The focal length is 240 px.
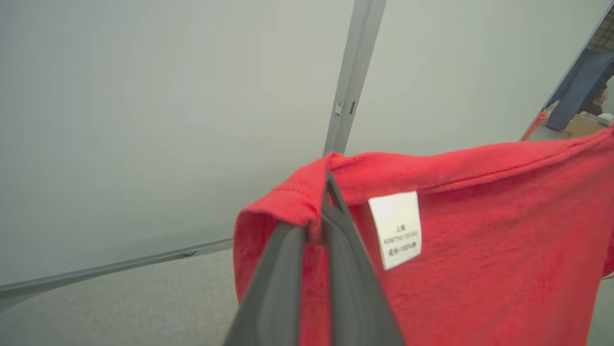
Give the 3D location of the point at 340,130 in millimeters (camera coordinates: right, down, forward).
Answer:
(90, -90, 613)

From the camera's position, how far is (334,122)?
1.936 feet

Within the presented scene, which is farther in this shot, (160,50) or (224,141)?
(224,141)

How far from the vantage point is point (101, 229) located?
508mm

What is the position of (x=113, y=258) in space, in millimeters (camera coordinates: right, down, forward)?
(-478, 231, 561)

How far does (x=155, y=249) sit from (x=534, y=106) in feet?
4.759

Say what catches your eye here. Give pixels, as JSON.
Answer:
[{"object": "garment", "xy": [479, 249]}]

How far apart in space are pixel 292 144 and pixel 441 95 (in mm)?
472

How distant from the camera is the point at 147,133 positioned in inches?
17.17

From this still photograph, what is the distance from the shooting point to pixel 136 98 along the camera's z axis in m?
0.397

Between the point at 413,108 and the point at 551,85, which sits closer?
the point at 413,108

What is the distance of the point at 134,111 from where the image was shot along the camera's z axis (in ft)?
1.333

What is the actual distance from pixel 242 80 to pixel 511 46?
802 millimetres

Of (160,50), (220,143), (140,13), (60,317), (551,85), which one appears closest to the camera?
(60,317)

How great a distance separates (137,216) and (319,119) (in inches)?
18.82

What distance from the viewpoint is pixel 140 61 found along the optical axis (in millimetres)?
370

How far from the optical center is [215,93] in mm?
442

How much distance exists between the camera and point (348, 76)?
1.743 feet
